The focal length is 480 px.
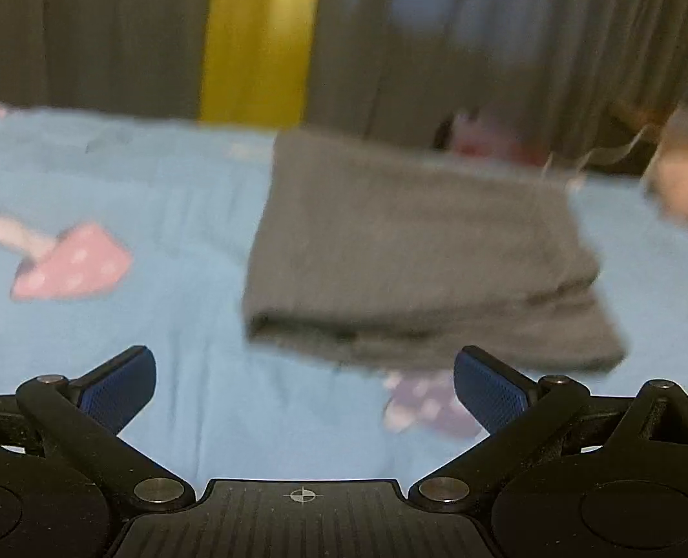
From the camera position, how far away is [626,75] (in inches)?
51.61

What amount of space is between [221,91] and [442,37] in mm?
655

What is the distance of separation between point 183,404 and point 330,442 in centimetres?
10.4

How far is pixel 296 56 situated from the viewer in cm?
121.1

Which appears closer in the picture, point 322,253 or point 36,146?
point 322,253

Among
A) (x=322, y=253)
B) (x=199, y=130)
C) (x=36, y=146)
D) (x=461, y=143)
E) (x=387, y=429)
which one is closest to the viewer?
(x=387, y=429)

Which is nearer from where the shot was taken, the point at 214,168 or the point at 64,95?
the point at 214,168

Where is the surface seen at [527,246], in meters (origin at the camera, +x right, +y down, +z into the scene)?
(0.175, -0.028, 0.438)

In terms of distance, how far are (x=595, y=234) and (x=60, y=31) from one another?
1.345 m

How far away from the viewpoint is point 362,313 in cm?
36.1

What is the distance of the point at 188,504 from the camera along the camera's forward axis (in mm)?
62

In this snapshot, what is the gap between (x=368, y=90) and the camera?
1.284 metres

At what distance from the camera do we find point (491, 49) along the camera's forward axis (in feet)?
4.233

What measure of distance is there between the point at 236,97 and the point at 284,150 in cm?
90.5

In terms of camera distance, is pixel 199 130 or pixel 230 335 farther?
pixel 199 130

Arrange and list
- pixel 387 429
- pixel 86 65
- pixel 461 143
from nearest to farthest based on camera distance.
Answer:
1. pixel 387 429
2. pixel 86 65
3. pixel 461 143

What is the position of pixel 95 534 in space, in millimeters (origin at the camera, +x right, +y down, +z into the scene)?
(-31, 34, 50)

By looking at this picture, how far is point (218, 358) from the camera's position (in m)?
0.351

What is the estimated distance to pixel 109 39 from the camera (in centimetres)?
108.1

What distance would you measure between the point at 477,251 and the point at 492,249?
0.051 ft

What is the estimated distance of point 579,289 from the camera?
1.400ft

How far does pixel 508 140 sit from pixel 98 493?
4.946 ft

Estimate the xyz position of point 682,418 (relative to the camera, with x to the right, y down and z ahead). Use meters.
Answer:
(0.067, 0.029, 0.076)
